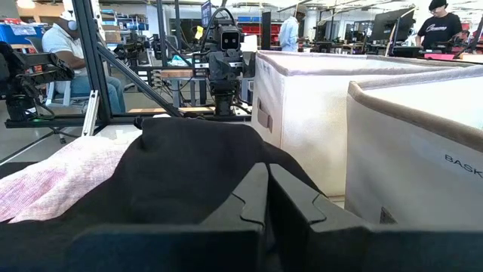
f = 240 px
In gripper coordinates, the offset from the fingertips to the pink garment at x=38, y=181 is 0.33 meters to the left, 0.14 meters down and 0.23 meters forward.
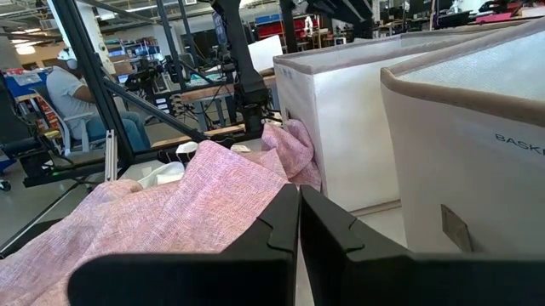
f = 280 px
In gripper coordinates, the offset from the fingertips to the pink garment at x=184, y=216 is 0.10 meters to the left, 0.10 meters down and 0.14 meters forward.
